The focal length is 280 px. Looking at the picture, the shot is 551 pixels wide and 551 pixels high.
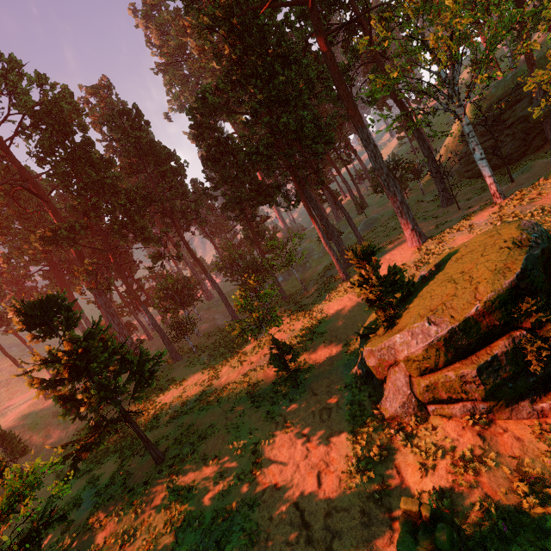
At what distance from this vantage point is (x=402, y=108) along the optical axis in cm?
2678

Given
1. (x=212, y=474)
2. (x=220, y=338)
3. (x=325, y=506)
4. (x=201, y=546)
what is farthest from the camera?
(x=220, y=338)

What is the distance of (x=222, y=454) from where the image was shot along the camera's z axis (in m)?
14.4

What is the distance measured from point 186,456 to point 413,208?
3378 cm

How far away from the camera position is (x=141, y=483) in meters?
14.9

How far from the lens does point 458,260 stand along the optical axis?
10305 mm

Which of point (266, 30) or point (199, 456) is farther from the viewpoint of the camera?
point (266, 30)

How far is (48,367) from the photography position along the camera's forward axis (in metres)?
12.8

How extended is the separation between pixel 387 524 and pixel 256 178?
3232 centimetres

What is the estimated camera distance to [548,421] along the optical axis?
832 cm

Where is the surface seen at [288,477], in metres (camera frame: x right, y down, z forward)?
(0.56, 8.46, 11.54)

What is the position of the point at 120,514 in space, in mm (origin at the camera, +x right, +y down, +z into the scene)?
(-7652, 11829, 13641)

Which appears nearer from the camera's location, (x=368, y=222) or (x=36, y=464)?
(x=36, y=464)

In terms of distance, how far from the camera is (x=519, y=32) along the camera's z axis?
1035 inches

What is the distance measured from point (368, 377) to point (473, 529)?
6960 millimetres

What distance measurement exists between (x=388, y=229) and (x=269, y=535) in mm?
28641

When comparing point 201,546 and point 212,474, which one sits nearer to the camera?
point 201,546

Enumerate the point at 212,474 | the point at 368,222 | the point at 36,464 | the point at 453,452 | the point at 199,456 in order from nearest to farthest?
the point at 36,464
the point at 453,452
the point at 212,474
the point at 199,456
the point at 368,222

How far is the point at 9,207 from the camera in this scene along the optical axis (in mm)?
39531

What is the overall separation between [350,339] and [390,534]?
10.2 metres

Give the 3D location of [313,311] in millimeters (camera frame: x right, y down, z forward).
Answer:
(3374, 3147, 24266)

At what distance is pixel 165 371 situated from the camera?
30281 millimetres

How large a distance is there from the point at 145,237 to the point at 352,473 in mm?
30217
